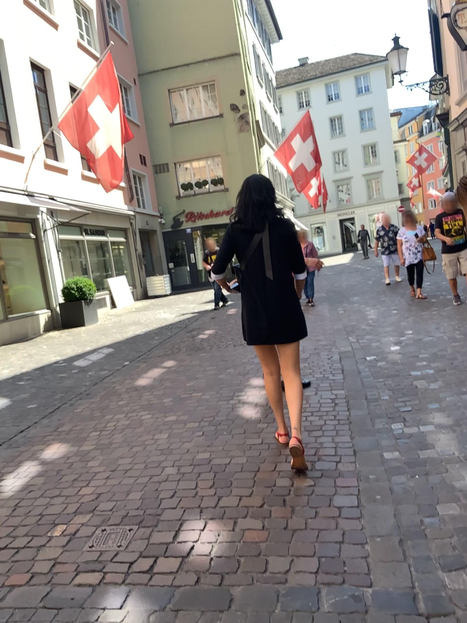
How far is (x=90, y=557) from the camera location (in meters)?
2.34

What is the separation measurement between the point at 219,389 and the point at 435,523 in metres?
2.89

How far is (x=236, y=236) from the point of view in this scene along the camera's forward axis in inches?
123

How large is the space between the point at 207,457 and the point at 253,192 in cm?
167

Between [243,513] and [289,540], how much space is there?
0.33 metres

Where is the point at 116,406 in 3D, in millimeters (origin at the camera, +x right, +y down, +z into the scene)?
(-1089, 895, 4820)

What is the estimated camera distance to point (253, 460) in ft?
10.5

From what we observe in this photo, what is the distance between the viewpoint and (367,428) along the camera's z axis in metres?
3.54

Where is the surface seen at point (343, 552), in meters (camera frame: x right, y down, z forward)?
(0.45, 1.01, 2.18)

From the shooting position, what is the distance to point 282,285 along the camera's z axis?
10.00 feet

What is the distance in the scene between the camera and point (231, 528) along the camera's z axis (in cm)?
244

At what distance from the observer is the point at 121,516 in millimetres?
2693

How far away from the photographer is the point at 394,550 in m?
2.16

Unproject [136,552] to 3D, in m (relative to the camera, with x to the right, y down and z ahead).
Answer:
(-0.44, 1.09, 2.34)

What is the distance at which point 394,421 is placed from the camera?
358 cm

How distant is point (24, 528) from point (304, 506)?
1.45 m
